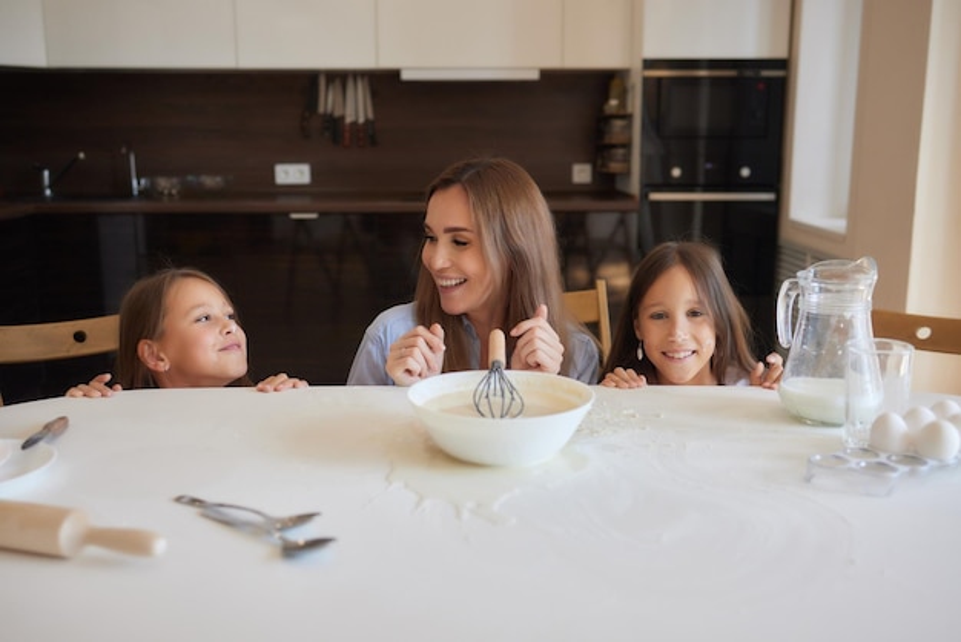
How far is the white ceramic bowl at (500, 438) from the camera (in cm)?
95.5
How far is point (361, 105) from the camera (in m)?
3.899
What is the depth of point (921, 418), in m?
1.020
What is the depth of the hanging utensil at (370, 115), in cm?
392.4
